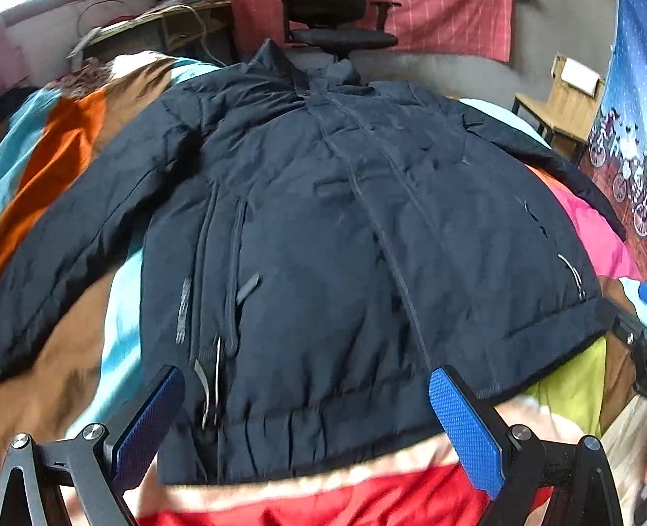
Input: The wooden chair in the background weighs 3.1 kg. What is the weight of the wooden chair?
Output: 3.1 kg
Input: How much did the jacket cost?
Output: I can't tell the jacket's price from the photo.
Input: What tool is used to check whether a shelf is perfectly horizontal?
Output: A spirit level
Input: At what distance from the camera does the dark navy padded jacket near column 327, row 247 appear? No need to be exact.
Output: Approximately 11 inches.
Input: Let me check the distance from the dark navy padded jacket near column 327, row 247 to the spot at pixel column 379, row 330. No need to be exact.
Output: Approximately 4 inches.
Input: Is the spot at pixel column 349, row 276 in excess of 20 inches from the lens? Answer yes or no.
Output: No.
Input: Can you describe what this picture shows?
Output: A dark padded jacket is spread out on a colourful striped cover, with black gripper fingers with blue pads reaching in from the bottom and a chair and other furniture in the background.
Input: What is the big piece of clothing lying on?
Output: It is lying on a multicoloured striped cloth.
